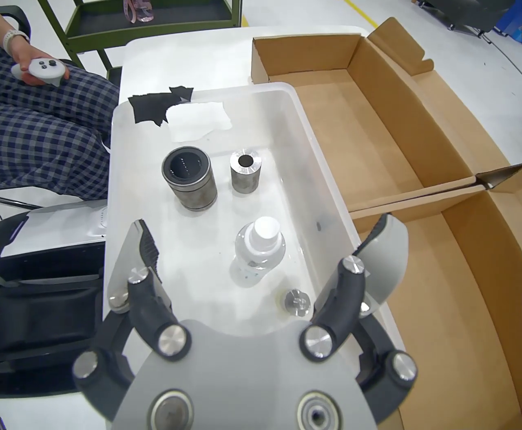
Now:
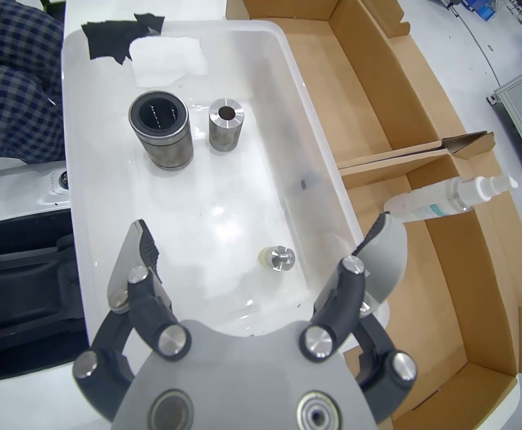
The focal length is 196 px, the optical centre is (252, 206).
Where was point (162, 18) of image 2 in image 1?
[191, 89]
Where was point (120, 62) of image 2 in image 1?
[159, 125]
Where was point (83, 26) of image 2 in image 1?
[129, 98]
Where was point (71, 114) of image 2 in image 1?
[115, 168]
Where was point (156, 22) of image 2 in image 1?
[186, 92]
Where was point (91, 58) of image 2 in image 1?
[136, 122]
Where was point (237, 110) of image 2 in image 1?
[255, 157]
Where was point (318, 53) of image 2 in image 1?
[337, 99]
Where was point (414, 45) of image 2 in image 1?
[440, 80]
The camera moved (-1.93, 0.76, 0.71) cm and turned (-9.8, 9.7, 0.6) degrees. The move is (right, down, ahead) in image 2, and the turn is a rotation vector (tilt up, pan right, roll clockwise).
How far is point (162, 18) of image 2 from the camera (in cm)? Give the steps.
Same point in image 1: (191, 89)
Lens distortion: too large to triangulate
Depth ≈ 15.9 cm
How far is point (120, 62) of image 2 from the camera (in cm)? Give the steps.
Same point in image 1: (159, 125)
Lens distortion: too large to triangulate
Depth ≈ 17.8 cm
